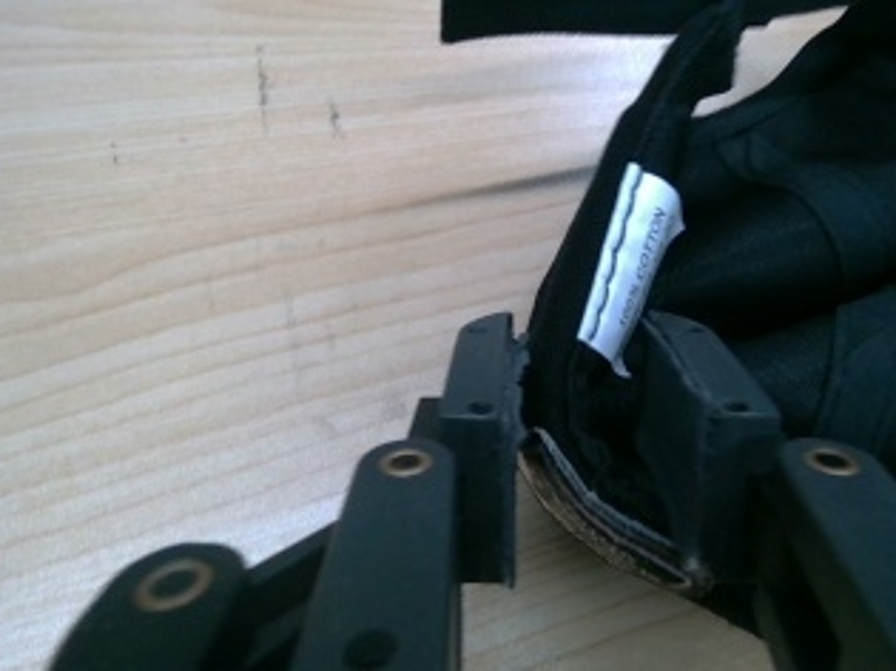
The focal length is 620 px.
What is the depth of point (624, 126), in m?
0.099
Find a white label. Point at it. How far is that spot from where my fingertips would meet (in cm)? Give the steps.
Where the fingertips would meet: at (571, 365), depth ~ 11.2 cm
White label: at (630, 268), depth ~ 9.5 cm
Ahead = object depth - fingertip depth = 9.5 - 11.2 = -1.7 cm
Right of the fingertips ~ 0.7 cm
Down from the fingertips ~ -1.6 cm
Distance = sqrt(ahead**2 + right**2 + down**2) = sqrt((-1.7)**2 + 0.7**2 + (-1.6)**2) = 2.4 cm
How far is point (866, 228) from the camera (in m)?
0.135
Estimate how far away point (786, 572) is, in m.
0.069
